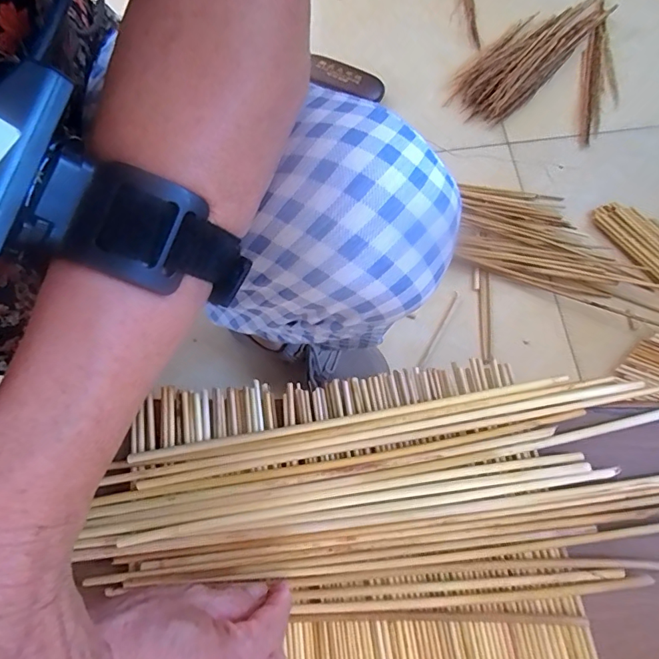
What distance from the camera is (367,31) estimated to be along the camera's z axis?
787 mm

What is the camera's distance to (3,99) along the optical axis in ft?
0.444

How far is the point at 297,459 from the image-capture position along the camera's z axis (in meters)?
0.352

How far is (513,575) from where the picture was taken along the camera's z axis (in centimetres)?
34.4

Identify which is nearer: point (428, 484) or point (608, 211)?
point (428, 484)

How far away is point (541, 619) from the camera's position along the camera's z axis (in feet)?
1.106

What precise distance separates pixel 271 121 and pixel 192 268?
63 millimetres

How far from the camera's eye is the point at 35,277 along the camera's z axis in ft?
0.909

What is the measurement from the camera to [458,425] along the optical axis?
1.179ft

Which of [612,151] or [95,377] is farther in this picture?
[612,151]

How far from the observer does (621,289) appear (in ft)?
2.148

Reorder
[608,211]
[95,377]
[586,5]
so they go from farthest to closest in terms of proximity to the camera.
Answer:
[586,5] → [608,211] → [95,377]

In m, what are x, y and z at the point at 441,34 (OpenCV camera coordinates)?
(0.195, -0.520, 0.767)

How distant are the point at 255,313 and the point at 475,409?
19.9cm

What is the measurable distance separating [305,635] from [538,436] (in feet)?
0.735

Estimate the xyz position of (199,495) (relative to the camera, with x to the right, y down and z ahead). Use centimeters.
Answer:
(-9.8, 12.3, 35.0)

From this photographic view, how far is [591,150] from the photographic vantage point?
0.720 m

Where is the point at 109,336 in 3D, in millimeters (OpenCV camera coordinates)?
(-69, 2, 139)

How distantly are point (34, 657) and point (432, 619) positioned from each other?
277 mm

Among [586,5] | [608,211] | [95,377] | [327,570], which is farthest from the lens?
[586,5]

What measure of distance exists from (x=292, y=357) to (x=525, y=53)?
63.5cm

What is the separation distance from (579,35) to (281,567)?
910 mm

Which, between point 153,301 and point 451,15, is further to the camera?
point 451,15
